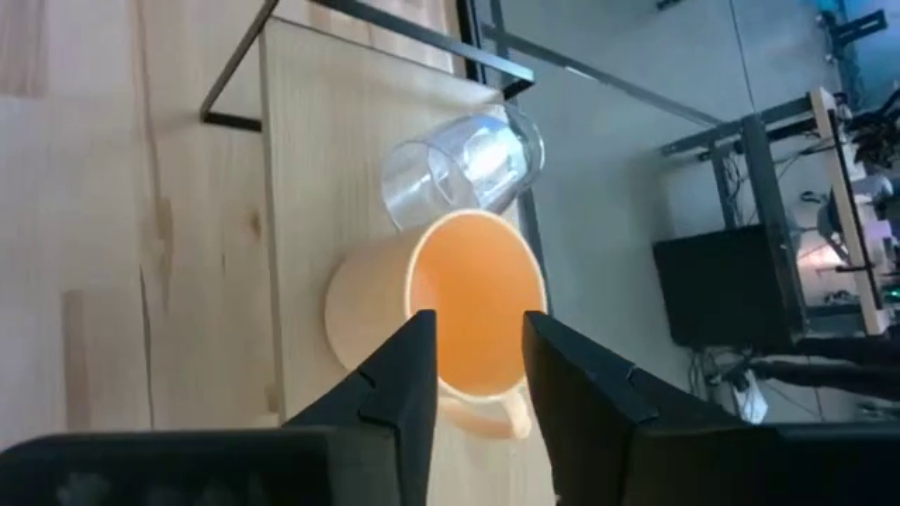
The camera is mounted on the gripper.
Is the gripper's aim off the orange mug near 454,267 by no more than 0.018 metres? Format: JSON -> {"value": false}
